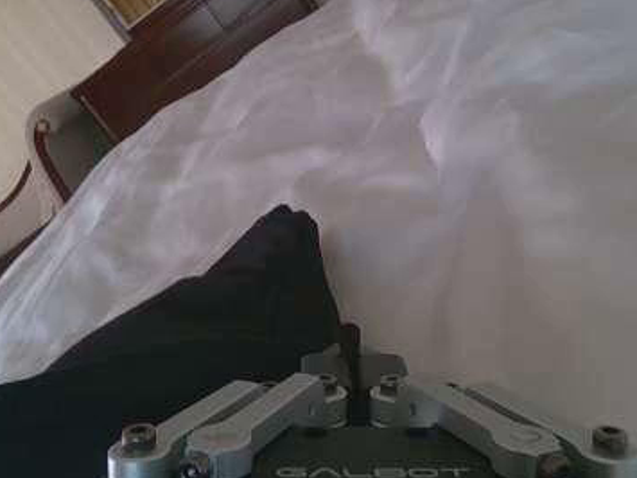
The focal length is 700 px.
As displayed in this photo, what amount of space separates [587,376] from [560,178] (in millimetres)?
100

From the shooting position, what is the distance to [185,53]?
3170mm

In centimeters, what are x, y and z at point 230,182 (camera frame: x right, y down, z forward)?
(-7.9, -5.2, 63.4)

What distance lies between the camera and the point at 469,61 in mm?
493

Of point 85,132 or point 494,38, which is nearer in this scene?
point 494,38

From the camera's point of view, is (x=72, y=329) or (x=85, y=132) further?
(x=85, y=132)

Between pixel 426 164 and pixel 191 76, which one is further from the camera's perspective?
pixel 191 76

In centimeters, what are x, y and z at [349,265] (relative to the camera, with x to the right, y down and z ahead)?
(1.6, 1.3, 36.8)

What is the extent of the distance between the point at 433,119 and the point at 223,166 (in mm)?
290

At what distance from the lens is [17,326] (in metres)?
0.67

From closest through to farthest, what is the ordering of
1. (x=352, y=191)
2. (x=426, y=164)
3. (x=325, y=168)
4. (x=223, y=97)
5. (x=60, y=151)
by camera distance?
(x=426, y=164), (x=352, y=191), (x=325, y=168), (x=223, y=97), (x=60, y=151)

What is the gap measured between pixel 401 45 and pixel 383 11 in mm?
185

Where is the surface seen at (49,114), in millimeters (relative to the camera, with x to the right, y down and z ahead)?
(-1179, -549, 3052)

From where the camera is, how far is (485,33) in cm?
52.0

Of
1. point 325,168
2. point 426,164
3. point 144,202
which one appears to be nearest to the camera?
point 426,164

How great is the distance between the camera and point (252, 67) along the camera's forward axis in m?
1.28

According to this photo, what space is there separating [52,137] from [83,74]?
699 mm

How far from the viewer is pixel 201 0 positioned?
121.39 inches

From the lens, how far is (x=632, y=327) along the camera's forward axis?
0.20 metres

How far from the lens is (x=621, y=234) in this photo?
0.751 feet

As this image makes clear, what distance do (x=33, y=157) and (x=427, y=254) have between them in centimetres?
310.7

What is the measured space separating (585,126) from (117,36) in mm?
3631

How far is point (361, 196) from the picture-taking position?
428 millimetres
